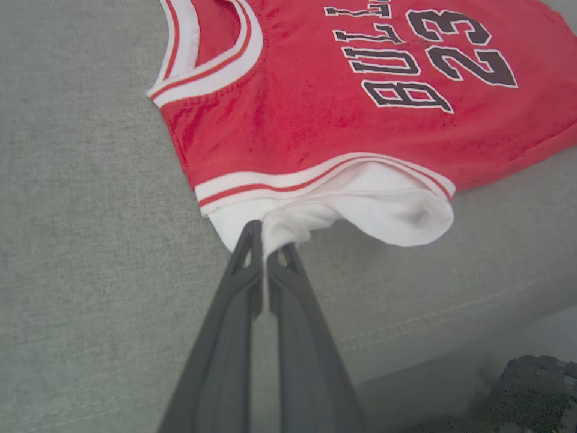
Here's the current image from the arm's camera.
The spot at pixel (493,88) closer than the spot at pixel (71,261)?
No
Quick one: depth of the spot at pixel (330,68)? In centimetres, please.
22.4
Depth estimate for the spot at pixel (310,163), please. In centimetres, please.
18.9
